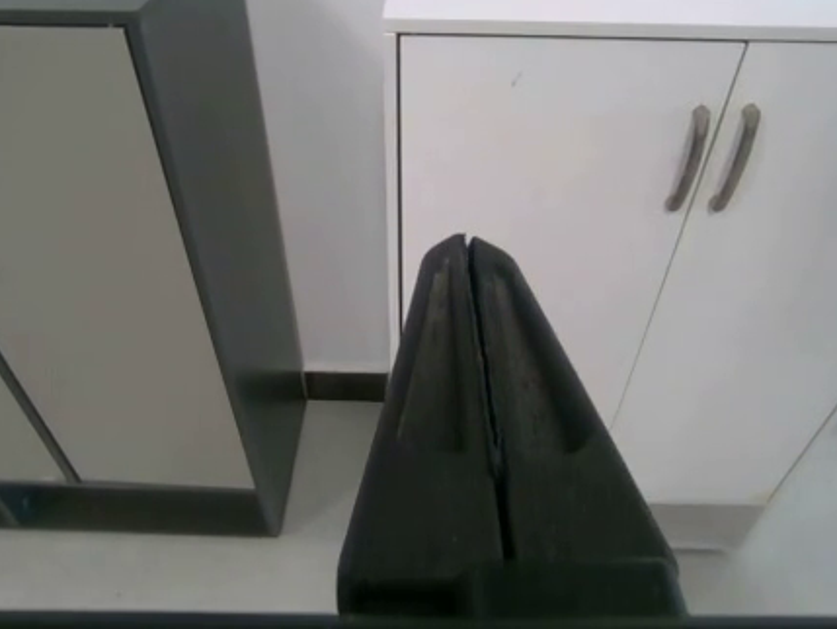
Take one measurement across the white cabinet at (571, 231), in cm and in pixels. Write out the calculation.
True size: about 19.4 cm
Edges: (402, 227), (677, 234)
Size in the image = sqrt((677 - 402)^2 + (234 - 227)^2) = 275 px
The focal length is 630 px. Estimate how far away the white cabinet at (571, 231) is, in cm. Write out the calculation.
Depth = focal length * true size / size in the image = 630 * 19.4 / 275 = 44.4 cm
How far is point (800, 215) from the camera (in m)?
0.43
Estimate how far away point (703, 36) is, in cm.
35.6
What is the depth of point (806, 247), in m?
0.45
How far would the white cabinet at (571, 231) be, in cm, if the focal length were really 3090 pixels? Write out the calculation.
Depth = focal length * true size / size in the image = 3090 * 19.4 / 275 = 218.0 cm
